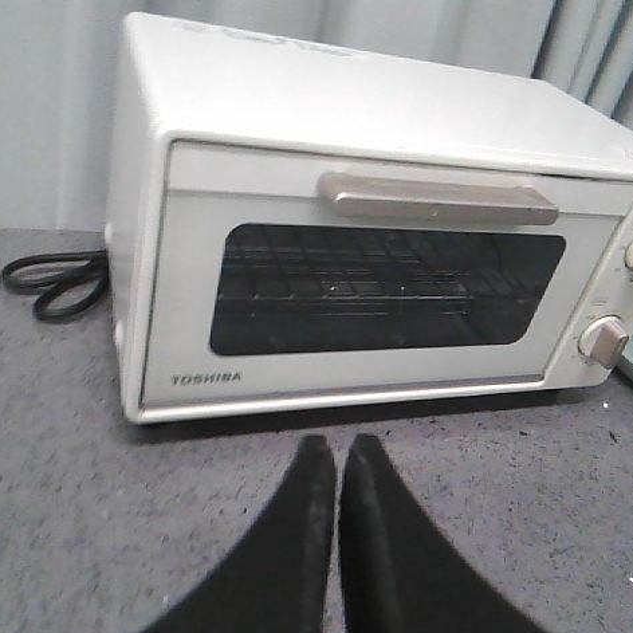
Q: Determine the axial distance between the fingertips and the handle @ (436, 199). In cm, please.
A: Still 23.6 cm.
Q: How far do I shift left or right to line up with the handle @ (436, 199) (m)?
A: Roughly 0.052 m to the right for the handle @ (436, 199).
